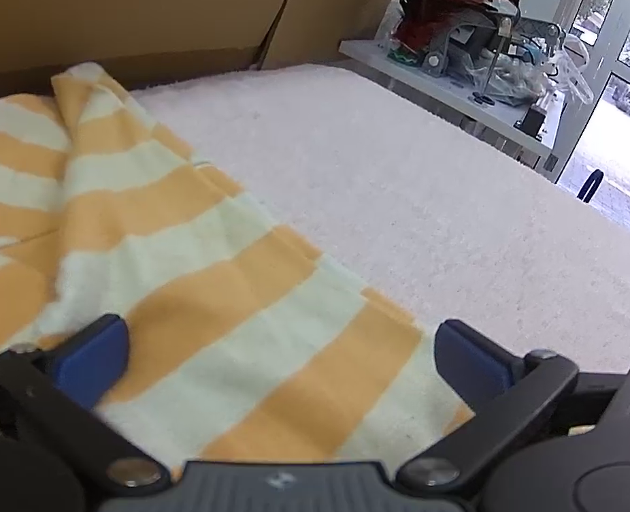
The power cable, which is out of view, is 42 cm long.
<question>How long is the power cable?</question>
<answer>42 cm</answer>
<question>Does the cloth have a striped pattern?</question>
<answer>Yes, it does</answer>
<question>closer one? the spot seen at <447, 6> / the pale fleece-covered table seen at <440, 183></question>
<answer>pale fleece-covered table</answer>
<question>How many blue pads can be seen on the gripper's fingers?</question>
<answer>There are two blue pads.</answer>
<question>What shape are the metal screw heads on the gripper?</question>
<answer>Round</answer>
